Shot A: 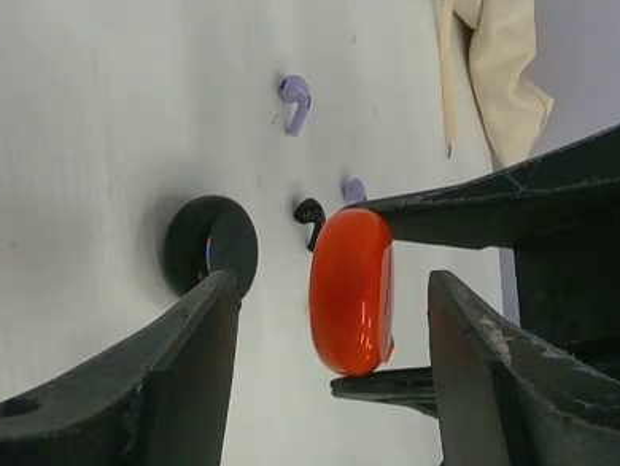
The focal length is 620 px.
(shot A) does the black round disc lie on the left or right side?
left
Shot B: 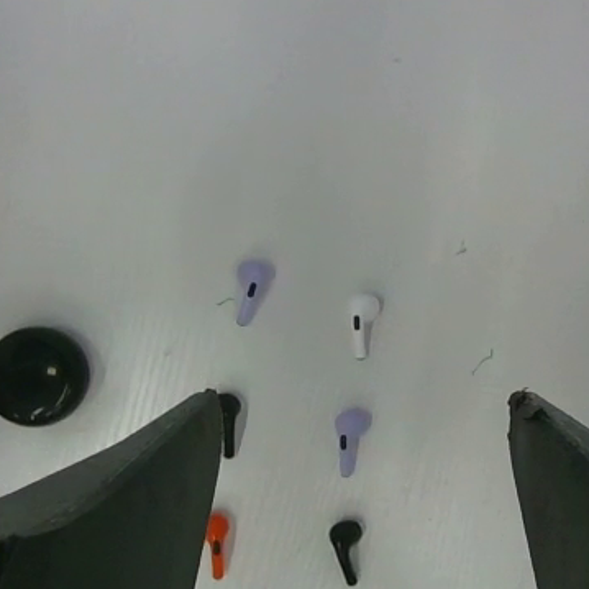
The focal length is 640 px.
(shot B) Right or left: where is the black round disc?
left
